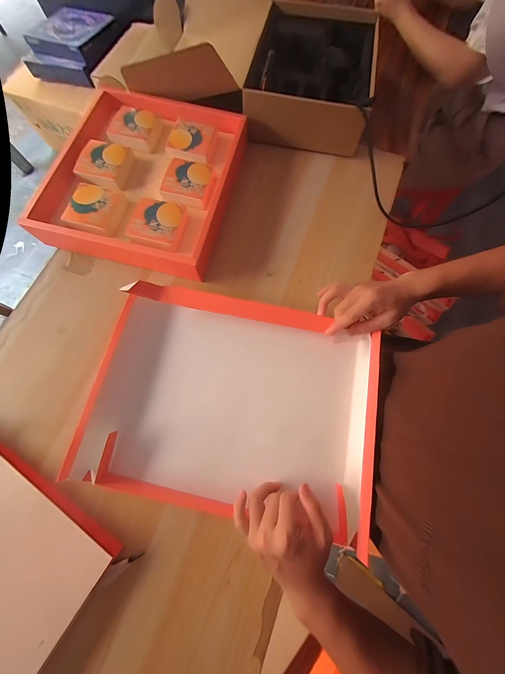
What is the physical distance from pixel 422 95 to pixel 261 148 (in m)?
0.56

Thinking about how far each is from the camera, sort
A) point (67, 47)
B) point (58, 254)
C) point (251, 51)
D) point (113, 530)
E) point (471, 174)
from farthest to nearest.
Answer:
point (67, 47) → point (471, 174) → point (251, 51) → point (58, 254) → point (113, 530)

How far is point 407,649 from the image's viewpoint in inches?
10.46

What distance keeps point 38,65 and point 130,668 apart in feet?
7.77

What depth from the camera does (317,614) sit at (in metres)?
0.26

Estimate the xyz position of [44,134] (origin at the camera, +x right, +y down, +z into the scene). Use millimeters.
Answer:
(-1326, -1289, 1388)

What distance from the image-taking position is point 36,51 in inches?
45.31

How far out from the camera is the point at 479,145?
2.328 feet

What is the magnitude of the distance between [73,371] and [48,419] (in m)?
0.08

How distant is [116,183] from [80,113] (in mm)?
1433

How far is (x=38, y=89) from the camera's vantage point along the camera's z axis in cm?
120.2

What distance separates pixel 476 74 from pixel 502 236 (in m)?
0.88

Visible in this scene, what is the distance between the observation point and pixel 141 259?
391mm

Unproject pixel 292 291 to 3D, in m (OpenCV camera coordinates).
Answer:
(0.078, -0.088, 0.421)

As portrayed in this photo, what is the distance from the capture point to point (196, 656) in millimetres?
354

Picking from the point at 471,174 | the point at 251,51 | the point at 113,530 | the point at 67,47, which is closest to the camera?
the point at 113,530

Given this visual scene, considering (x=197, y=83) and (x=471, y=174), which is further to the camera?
(x=471, y=174)

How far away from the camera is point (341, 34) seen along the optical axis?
1.764ft

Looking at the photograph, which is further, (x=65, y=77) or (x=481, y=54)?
(x=65, y=77)

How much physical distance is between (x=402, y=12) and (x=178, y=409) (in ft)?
3.76

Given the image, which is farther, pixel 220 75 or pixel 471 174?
pixel 471 174

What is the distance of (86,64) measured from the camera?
1.12 meters

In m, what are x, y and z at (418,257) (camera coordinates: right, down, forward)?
(0.711, -0.340, 0.933)
